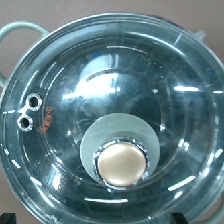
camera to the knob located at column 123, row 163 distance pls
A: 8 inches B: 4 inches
A
